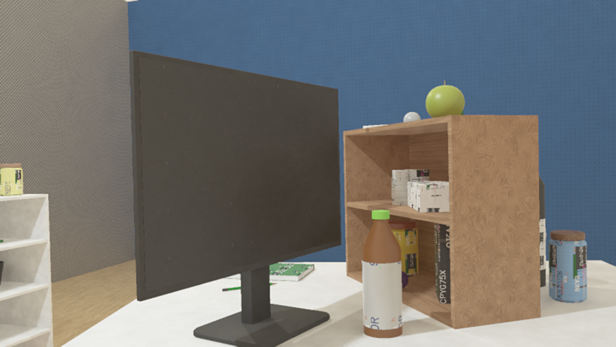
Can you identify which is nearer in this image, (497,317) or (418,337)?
(418,337)

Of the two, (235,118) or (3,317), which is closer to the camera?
(235,118)

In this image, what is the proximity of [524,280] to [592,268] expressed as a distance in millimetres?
574

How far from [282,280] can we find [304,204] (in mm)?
353

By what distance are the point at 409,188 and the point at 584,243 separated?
0.368 metres

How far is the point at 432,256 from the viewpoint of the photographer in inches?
54.39

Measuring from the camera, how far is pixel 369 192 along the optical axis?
144.3cm

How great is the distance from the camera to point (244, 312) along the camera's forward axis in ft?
3.284

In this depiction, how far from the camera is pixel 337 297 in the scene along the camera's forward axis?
1.218 meters

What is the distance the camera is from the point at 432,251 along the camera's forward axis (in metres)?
1.384

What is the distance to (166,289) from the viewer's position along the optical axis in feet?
2.662

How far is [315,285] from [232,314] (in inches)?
12.53

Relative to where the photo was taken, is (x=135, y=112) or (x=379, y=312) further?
(x=379, y=312)

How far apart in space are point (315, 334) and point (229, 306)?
10.47 inches

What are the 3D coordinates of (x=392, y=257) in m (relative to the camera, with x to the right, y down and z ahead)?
(0.141, 0.141, 0.930)

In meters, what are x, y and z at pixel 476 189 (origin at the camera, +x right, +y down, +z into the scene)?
(0.299, 0.029, 0.980)

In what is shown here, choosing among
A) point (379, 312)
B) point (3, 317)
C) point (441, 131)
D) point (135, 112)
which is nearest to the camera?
point (135, 112)

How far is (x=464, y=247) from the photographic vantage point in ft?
3.194

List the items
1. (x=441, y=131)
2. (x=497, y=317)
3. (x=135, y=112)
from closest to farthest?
(x=135, y=112), (x=497, y=317), (x=441, y=131)

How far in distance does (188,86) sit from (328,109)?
0.416m

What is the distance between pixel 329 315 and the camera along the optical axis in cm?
104.7

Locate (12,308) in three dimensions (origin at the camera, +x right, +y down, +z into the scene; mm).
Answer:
(-1111, 507, 2079)

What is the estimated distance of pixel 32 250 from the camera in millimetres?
2038
